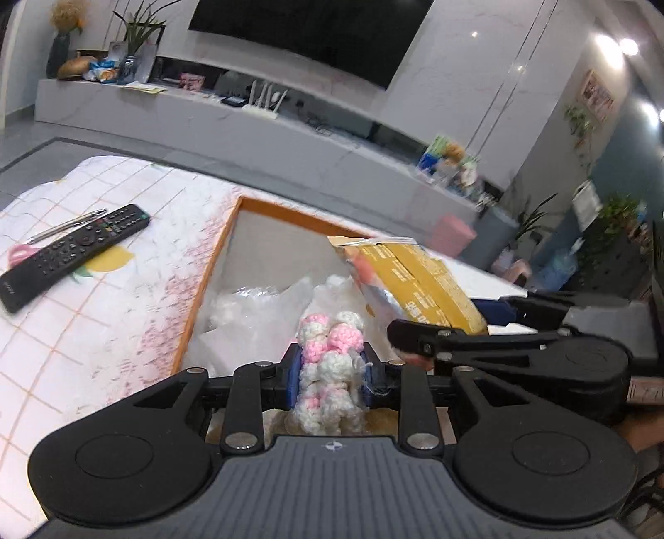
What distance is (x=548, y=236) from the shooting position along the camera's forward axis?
2229 millimetres

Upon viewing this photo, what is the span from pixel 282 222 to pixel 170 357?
155mm

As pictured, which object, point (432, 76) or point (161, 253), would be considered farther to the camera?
point (432, 76)

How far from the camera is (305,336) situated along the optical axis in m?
0.141

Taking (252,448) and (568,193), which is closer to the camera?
(252,448)

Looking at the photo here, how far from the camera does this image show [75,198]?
0.305m

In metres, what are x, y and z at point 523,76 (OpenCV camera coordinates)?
(1.259, -1.322, 1.435)

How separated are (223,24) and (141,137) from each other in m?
0.773

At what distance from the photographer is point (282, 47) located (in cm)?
129.2

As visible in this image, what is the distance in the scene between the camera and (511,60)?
54.09 inches

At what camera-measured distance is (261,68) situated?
1.434 meters

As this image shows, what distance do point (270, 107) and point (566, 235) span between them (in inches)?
102.35

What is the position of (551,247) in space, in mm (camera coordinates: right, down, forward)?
(1973, -261, 2289)

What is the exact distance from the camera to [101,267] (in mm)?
259

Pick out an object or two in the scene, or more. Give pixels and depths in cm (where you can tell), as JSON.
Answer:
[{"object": "pen", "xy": [67, 226]}, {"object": "orange-rimmed box", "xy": [208, 286]}, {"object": "patterned tablecloth", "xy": [83, 332], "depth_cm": 20.1}, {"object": "black remote control", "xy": [71, 257], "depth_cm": 23.2}, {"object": "packet", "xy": [415, 286], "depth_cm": 18.5}]

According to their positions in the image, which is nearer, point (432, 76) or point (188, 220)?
point (188, 220)

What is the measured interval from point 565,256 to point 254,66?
2.790m

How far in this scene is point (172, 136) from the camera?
4.581ft
